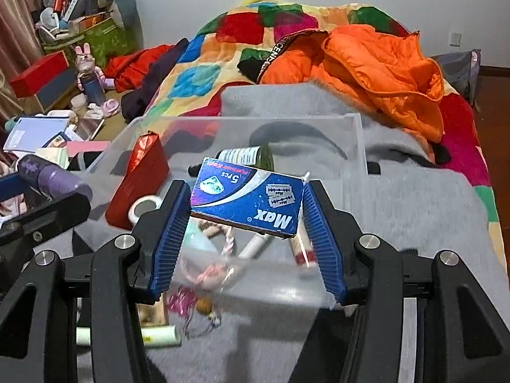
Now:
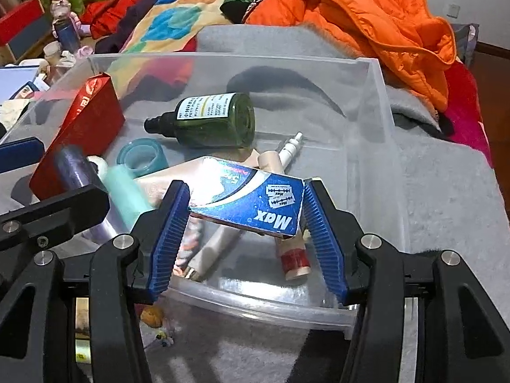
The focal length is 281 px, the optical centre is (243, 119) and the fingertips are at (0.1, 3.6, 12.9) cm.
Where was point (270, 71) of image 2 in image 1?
[284, 125]
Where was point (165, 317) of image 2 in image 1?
[213, 306]
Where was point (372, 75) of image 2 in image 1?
[355, 127]
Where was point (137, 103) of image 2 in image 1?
[177, 154]
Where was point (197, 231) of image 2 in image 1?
[235, 245]
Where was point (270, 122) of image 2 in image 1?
[286, 165]
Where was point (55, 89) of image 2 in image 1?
[106, 143]
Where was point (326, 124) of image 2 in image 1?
[329, 163]
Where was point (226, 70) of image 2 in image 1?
[248, 127]
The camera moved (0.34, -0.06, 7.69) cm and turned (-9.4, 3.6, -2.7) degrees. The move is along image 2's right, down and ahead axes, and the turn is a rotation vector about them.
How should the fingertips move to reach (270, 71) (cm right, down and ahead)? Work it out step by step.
Same point in image 1: (284, 125)
Lens distortion: too large to triangulate
Depth ≈ 20.1 cm
Right of the camera = (x - centre x) · depth / focal length = (270 - 243) · 20.1 / 281 = 1.9 cm
Down from the camera = (y - centre y) · depth / focal length = (71 - 119) · 20.1 / 281 = -3.4 cm
Offset = (right, down, depth) - fingertips = (1.9, -3.4, 20.1) - (0.1, 3.6, 12.9) = (1.8, -7.0, 7.2) cm
Between the fingers? no
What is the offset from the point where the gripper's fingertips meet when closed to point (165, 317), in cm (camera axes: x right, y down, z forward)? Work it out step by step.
Same point in image 1: (213, 306)
Lens distortion: too large to triangulate
Depth ≈ 12.9 cm
Right of the camera ≈ -4.5 cm
Down from the camera ≈ 11.6 cm
Offset = (right, down, depth) - fingertips = (-4.5, 11.6, 12.9) - (0.1, 3.6, 12.9) = (-4.6, 8.0, 0.0) cm
Between the fingers? no
